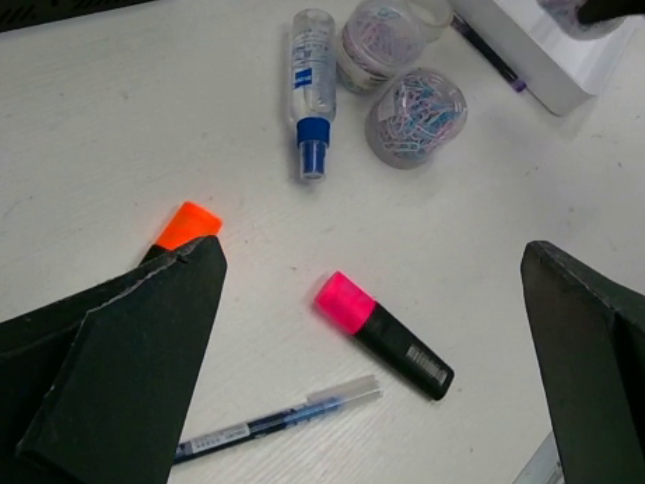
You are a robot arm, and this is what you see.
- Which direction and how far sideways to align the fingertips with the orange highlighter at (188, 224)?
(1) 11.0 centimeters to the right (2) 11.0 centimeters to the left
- 2
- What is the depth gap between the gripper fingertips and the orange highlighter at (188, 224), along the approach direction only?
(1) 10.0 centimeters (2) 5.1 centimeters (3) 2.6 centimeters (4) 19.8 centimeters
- 1
